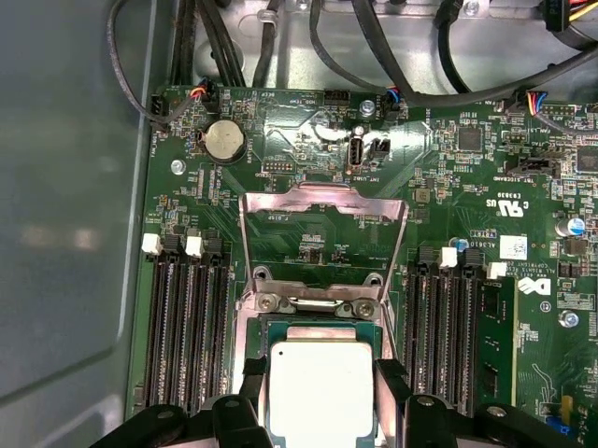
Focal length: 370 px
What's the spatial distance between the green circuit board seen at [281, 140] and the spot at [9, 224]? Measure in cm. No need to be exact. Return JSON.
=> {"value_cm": 12}
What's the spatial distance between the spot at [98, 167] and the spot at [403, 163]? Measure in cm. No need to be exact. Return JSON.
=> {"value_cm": 14}
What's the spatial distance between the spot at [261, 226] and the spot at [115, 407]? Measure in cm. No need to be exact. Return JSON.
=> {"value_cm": 11}
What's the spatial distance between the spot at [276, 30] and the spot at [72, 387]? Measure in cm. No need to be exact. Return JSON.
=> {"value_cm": 20}
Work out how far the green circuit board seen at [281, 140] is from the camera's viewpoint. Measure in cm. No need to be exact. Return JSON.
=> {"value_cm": 19}
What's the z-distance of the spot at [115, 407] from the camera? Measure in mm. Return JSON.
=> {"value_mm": 177}
